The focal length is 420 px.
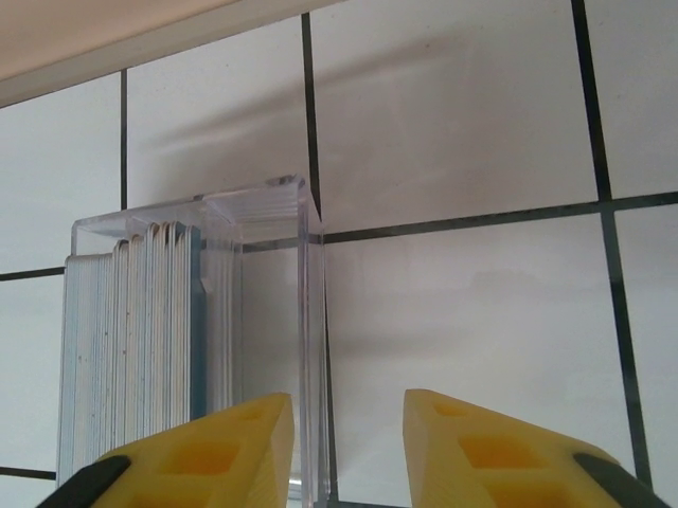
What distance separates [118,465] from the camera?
0.06 metres

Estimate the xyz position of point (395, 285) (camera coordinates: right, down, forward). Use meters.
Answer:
(0.021, 0.010, 0.154)

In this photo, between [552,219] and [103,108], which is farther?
[103,108]

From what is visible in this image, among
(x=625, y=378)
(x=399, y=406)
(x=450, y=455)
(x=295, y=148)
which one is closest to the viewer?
(x=450, y=455)

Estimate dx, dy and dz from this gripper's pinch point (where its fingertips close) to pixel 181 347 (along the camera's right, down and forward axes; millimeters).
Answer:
(-53, -6, 41)

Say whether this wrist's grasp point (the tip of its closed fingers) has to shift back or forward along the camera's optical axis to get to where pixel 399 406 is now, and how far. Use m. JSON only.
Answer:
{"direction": "forward", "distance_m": 0.056}

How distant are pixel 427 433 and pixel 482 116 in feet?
0.38

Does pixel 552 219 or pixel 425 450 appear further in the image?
pixel 552 219

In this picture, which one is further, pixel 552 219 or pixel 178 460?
pixel 552 219

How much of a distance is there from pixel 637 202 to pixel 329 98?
0.376 feet

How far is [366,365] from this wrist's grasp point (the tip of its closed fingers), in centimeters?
6.3

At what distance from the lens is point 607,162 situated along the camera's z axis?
0.438ft

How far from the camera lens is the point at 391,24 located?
6.38 inches

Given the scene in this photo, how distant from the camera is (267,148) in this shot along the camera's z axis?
176mm

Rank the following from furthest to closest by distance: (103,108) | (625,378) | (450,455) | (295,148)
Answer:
1. (103,108)
2. (295,148)
3. (625,378)
4. (450,455)

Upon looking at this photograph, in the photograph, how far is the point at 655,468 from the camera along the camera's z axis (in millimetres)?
123

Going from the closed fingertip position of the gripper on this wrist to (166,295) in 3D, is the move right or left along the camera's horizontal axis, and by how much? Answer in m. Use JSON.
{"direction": "left", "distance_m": 0.059}

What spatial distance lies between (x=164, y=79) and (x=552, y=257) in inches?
7.32

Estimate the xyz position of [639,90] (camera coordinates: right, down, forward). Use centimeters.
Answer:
(9.6, -5.4, 13.2)

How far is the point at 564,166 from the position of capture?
0.452 ft

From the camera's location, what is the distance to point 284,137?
0.17 meters

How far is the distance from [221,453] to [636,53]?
0.17 metres

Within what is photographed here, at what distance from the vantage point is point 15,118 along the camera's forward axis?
0.23 metres

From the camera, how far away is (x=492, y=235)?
144 mm

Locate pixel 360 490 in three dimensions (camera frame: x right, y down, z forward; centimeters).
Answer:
(0.8, 8.5, 15.2)

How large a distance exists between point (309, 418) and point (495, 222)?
0.10 meters

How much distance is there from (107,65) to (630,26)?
22.7 cm
